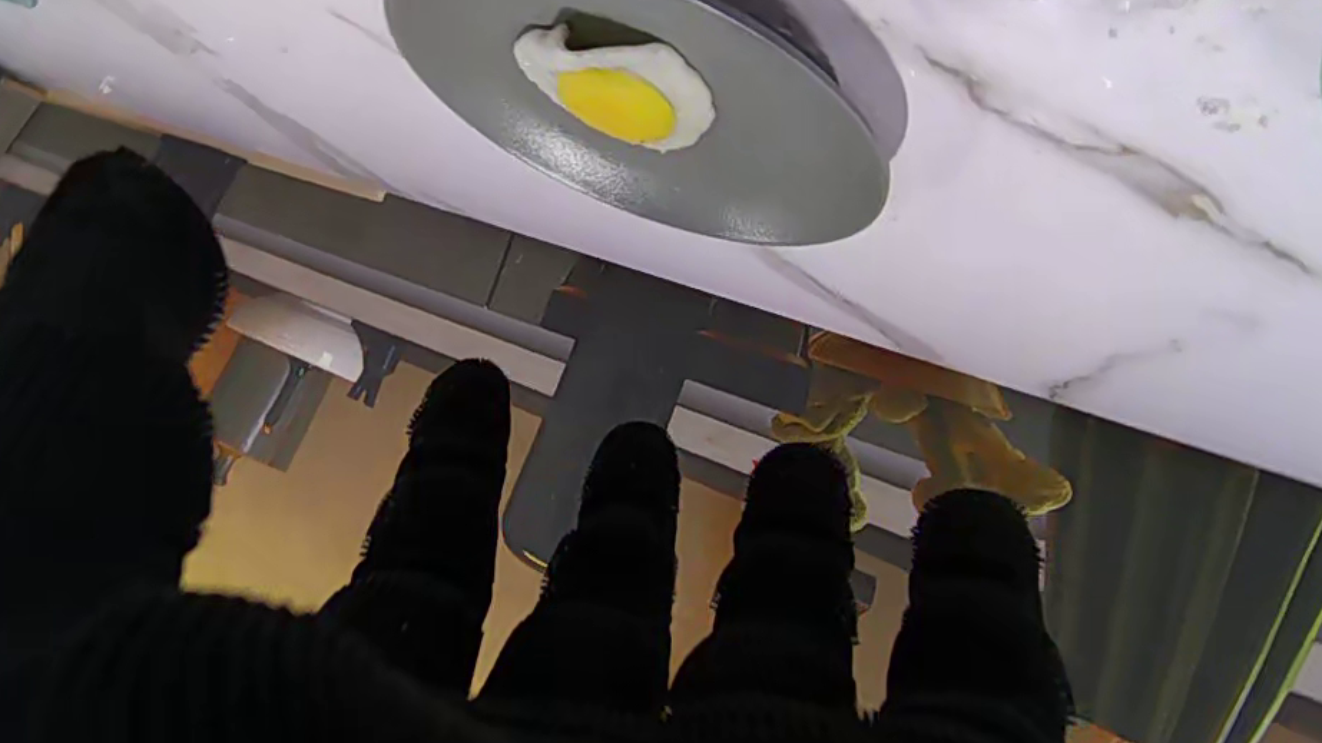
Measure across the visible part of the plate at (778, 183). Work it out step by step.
Real span: about 17.3 cm
Opposite edges: (386, 10), (886, 176)
Span in the image = sqrt((886 - 386)^2 + (176 - 10)^2) = 527 px
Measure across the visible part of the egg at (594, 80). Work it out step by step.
Real span: about 7.5 cm
Opposite edges: (516, 61), (714, 110)
Span in the image = sqrt((714 - 516)^2 + (110 - 61)^2) = 204 px
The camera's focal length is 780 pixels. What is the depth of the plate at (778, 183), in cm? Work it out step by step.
Depth = focal length * real span / span in the image = 780 * 17.3 / 527 = 25.6 cm
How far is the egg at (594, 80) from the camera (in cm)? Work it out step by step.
Depth = focal length * real span / span in the image = 780 * 7.5 / 204 = 28.7 cm
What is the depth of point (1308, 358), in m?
0.266
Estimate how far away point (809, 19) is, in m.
0.209
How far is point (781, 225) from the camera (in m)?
0.300
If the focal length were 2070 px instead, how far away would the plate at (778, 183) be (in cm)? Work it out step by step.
Depth = focal length * real span / span in the image = 2070 * 17.3 / 527 = 68.0 cm
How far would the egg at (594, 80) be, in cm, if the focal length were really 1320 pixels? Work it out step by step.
Depth = focal length * real span / span in the image = 1320 * 7.5 / 204 = 48.5 cm
